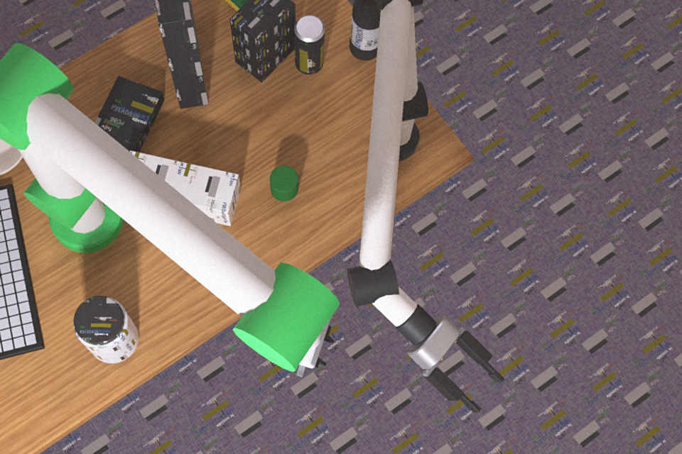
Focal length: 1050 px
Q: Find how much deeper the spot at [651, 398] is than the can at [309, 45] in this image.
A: 0.83 meters
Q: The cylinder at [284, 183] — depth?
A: 1.82 meters
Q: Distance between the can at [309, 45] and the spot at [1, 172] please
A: 0.58 meters
